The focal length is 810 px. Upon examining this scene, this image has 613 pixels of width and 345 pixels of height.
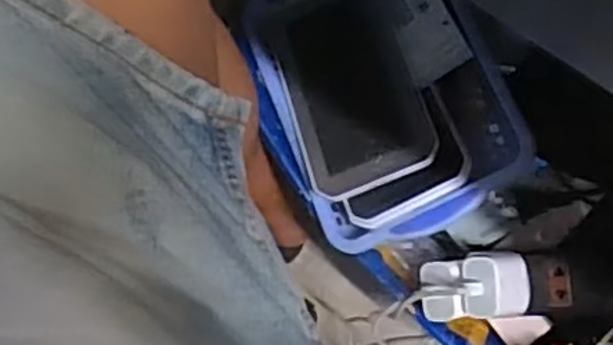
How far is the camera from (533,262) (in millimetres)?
584

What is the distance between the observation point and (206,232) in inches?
13.83

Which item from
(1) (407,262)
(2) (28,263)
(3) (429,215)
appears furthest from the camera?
(1) (407,262)

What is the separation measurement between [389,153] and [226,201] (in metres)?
0.229

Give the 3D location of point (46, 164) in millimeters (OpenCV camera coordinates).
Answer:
(-104, -3, 331)

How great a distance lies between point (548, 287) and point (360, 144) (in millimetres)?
169

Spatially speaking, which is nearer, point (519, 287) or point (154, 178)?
point (154, 178)

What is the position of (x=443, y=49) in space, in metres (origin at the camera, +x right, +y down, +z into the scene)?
(0.099, -0.089, 0.581)

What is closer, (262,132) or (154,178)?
(154,178)

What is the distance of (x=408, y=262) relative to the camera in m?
0.627

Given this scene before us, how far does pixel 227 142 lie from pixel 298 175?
21.4cm

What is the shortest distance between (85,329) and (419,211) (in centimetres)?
28.7

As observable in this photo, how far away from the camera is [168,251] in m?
0.342

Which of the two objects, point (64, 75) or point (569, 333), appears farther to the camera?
point (569, 333)

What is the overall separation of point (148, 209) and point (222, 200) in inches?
1.43

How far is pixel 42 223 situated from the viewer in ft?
1.075

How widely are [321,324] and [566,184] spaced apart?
318mm

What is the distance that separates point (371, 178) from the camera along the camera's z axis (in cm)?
57.4

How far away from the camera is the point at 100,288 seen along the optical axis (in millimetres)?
331

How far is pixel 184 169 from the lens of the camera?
35.3 cm

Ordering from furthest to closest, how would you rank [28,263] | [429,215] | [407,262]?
[407,262] → [429,215] → [28,263]

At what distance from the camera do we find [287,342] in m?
0.359

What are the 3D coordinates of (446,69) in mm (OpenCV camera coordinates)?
(100, -73, 576)
